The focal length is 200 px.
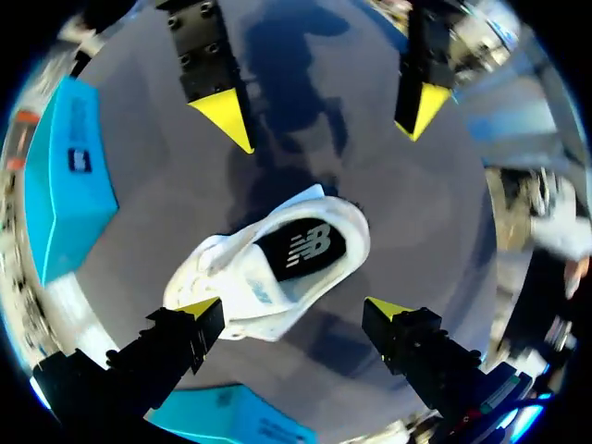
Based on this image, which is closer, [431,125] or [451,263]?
[431,125]

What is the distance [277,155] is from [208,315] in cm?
20.6

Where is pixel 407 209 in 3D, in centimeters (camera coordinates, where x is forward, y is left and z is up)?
(25.1, -16.5, 2.5)

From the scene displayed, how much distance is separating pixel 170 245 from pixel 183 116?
7.69 inches

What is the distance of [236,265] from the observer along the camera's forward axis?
14.6 cm

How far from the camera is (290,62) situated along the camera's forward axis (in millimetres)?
215

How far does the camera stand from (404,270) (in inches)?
10.42

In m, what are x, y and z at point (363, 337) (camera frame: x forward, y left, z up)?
(0.279, -0.118, -0.187)

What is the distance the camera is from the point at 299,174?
0.791ft

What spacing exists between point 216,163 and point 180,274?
0.150 m

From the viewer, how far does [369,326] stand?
9.0cm

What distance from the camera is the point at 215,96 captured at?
0.061 meters

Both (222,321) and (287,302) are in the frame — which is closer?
(222,321)

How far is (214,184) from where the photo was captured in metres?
0.239

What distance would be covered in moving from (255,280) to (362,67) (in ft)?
1.082

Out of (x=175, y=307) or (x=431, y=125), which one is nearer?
(x=175, y=307)

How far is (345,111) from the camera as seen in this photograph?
0.754 ft
